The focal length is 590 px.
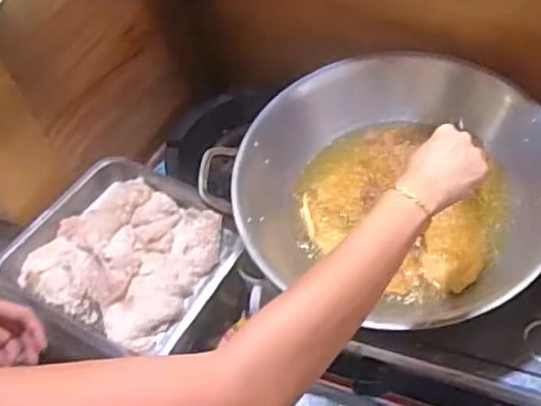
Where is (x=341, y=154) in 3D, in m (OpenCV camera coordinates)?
(0.108, -0.073, 0.889)

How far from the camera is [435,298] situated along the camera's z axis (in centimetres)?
72.9

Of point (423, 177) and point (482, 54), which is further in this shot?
point (482, 54)

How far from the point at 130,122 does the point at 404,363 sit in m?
0.625

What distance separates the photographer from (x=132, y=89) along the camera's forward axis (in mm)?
1058

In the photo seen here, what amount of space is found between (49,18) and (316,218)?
0.462 metres

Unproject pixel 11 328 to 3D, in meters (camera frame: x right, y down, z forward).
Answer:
(-0.268, 0.127, 0.707)

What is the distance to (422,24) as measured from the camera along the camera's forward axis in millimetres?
936

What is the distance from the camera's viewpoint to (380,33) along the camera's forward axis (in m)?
0.990

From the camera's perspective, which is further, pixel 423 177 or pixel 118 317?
pixel 118 317

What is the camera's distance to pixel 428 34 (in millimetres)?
951

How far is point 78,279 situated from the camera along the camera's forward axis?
912 millimetres

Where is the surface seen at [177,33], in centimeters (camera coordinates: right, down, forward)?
(-16.2, -30.0, 104.8)

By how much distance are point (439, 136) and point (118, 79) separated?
641mm

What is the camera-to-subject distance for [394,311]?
2.390 feet

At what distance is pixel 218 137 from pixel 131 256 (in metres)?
0.301

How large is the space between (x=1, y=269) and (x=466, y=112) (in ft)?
2.228

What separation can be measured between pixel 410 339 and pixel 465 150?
296 mm

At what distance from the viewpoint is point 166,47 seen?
1.058 m

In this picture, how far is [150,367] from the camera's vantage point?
15.81 inches

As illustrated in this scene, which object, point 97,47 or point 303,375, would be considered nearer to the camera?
point 303,375

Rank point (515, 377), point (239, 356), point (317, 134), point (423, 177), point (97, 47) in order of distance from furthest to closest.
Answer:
point (97, 47) > point (317, 134) > point (515, 377) > point (423, 177) > point (239, 356)

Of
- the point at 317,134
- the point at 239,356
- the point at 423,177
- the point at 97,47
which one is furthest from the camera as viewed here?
the point at 97,47
